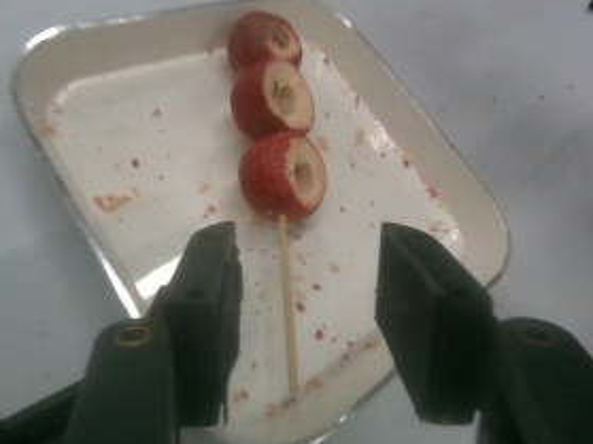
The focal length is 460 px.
Operator: How far do you reckon the point at (147, 43) is from the point at (47, 421)?
[A] 29 cm
[B] 15 cm
[C] 21 cm
[D] 40 cm
Robot: B
Operator: Is the gap between the camera and the tray floor at pixel (164, 156) smaller than 7.1 cm?
[A] Yes
[B] No
Robot: B
Operator: how far away is the point at (49, 143) from the thin wooden skewer at pixel (287, 304)
[A] 5 cm
[B] 9 cm
[C] 3 cm
Robot: B
Operator: does the camera sit more than 6 cm from the white metal tray at pixel (69, 105)
[A] No
[B] Yes
Robot: B
Operator: In this picture, how far from the camera is the thin wooden skewer at pixel (287, 304)?
[A] 9 cm
[B] 15 cm
Robot: B
